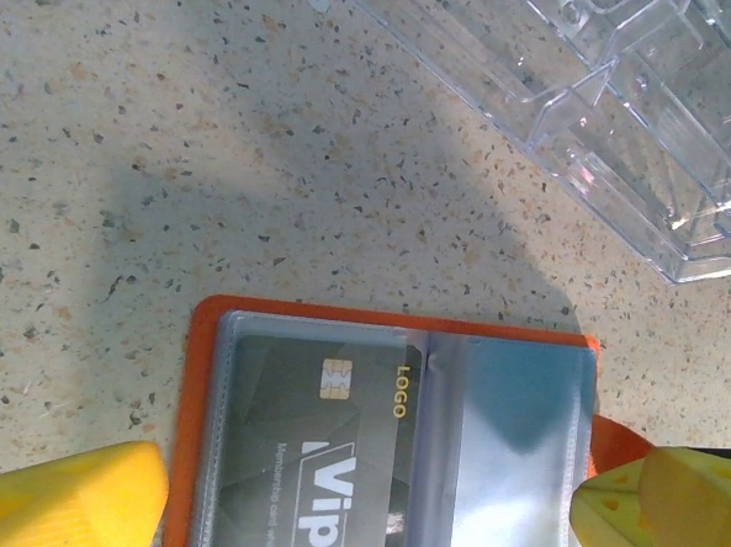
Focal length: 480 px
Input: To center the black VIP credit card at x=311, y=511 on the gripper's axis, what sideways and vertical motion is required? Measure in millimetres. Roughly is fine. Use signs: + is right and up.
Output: -25, -40
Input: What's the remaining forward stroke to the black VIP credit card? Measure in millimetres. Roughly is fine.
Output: 22
